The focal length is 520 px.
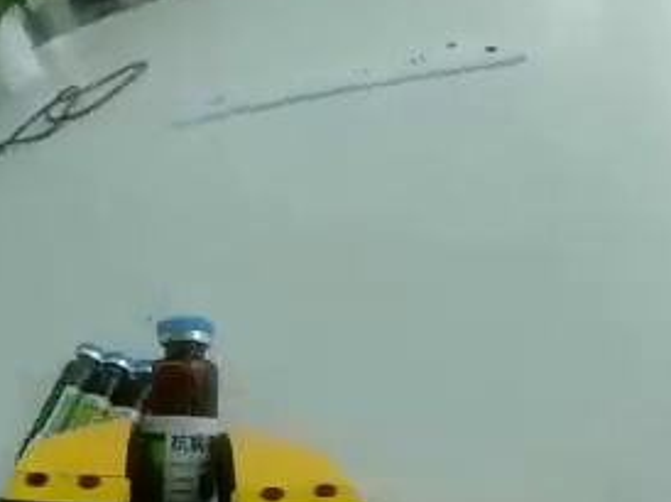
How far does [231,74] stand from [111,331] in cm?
29.6

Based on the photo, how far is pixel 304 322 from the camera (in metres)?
0.222

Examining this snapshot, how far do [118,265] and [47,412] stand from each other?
4.45 inches

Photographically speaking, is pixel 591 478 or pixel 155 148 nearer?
pixel 591 478

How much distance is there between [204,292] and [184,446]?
0.155 metres

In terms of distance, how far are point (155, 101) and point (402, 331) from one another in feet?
1.204

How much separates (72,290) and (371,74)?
0.258 metres

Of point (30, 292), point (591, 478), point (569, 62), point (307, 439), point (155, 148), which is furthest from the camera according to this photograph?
point (155, 148)

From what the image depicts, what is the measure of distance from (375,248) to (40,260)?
22.4 cm

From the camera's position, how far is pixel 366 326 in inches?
8.36

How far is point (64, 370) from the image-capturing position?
0.209 meters

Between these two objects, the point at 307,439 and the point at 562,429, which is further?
the point at 307,439

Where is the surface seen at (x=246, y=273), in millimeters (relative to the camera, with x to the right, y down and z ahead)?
(-44, 11, 255)

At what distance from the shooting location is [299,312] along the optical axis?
227mm

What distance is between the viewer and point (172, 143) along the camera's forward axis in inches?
15.06

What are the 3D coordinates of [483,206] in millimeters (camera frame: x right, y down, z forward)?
(72, -19, 244)

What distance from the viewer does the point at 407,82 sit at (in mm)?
352

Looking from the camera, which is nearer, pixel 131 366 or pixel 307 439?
pixel 307 439

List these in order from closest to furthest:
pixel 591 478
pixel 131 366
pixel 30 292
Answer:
pixel 591 478
pixel 131 366
pixel 30 292

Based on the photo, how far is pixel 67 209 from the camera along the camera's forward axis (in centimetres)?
35.2

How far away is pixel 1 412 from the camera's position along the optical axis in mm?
214

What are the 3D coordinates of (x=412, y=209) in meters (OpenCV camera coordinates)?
(0.039, -0.020, 0.256)

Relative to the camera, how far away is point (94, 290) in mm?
273
